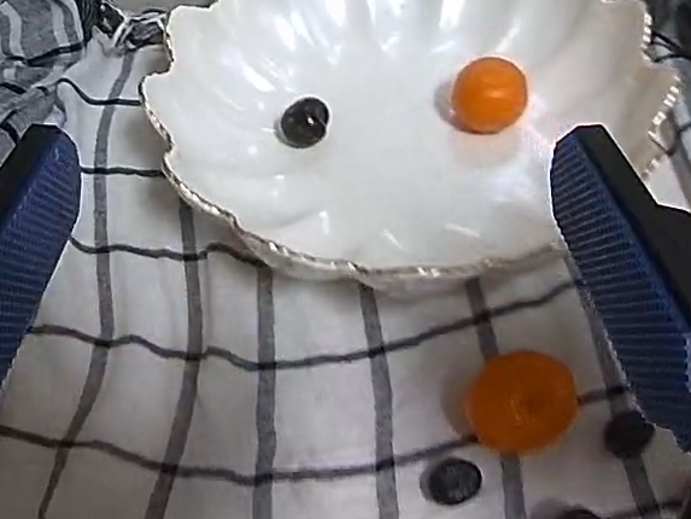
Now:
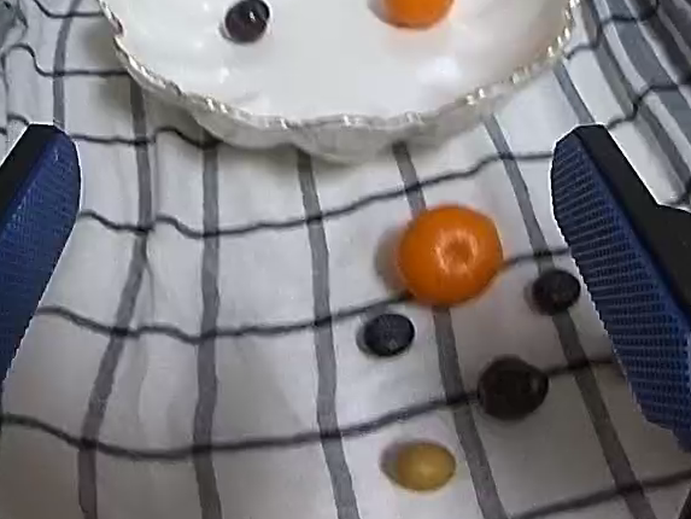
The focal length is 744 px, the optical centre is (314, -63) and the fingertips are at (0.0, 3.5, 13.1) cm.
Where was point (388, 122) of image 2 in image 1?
[463, 267]
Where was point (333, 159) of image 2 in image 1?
[399, 296]
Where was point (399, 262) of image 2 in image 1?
[469, 410]
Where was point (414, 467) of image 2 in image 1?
out of view
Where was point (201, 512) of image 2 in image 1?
out of view
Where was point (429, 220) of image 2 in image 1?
[503, 368]
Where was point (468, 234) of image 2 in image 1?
[544, 385]
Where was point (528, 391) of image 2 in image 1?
out of view
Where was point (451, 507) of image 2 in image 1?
out of view
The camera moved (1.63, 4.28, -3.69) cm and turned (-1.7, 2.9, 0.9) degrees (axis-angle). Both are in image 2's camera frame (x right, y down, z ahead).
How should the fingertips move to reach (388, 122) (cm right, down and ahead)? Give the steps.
In image 1: (463, 267)
Lens distortion: too large to triangulate
Depth ≈ 31.8 cm
Right of the camera ≈ 3.2 cm
Down from the camera ≈ 8.1 cm
From the fingertips = (right, down, depth) − fingertips = (3.2, 8.1, 31.8) − (0.0, 3.5, 13.1) = (3.2, 4.6, 18.7) cm
Between the fingers? no
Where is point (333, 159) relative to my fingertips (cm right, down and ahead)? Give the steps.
In image 1: (399, 296)
Lens distortion: too large to triangulate
Depth ≈ 35.2 cm
Right of the camera ≈ 0.9 cm
Down from the camera ≈ 10.8 cm
From the fingertips = (right, down, depth) − fingertips = (0.9, 10.8, 35.2) − (0.0, 3.5, 13.1) = (0.9, 7.3, 22.1) cm
Between the fingers? no
